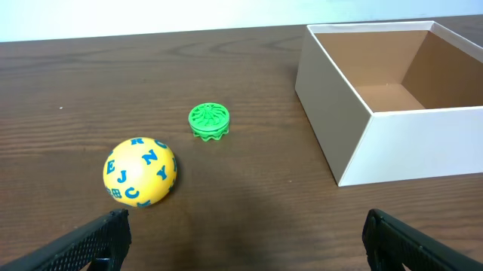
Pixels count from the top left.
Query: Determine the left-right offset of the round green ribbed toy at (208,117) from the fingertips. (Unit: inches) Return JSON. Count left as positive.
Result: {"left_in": 1.7}
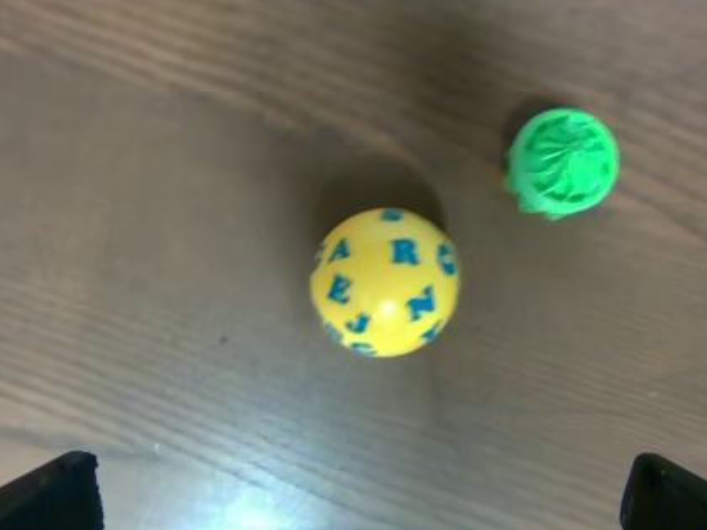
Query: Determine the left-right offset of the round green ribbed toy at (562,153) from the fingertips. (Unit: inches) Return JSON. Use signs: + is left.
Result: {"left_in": -4.0}
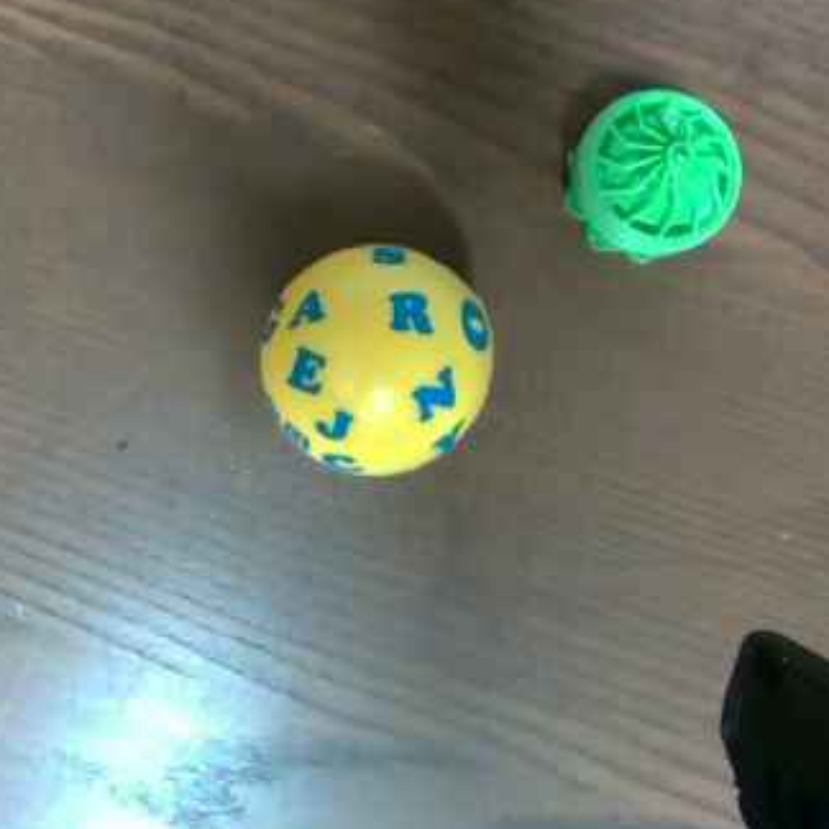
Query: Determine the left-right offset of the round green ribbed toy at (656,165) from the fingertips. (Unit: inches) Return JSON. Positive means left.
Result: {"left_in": -4.1}
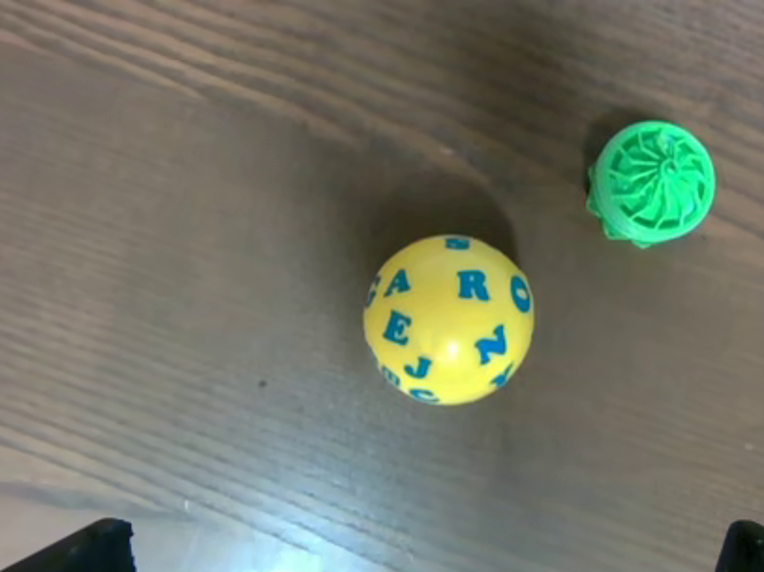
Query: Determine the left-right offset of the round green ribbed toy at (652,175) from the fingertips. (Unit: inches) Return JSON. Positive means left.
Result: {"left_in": -3.9}
